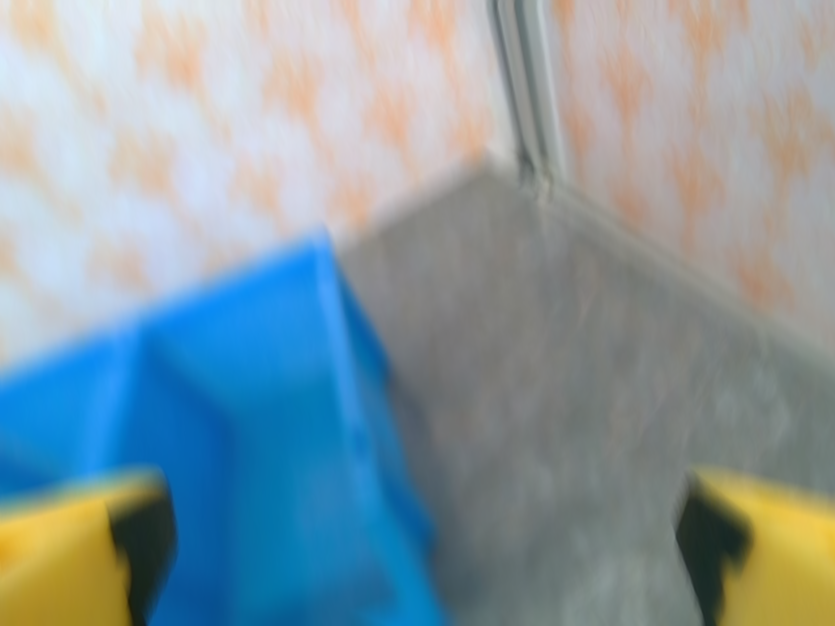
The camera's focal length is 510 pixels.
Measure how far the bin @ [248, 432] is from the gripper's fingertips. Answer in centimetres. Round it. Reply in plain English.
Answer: The straight-line distance between the gripper tips and the bin @ [248, 432] is 33 cm.
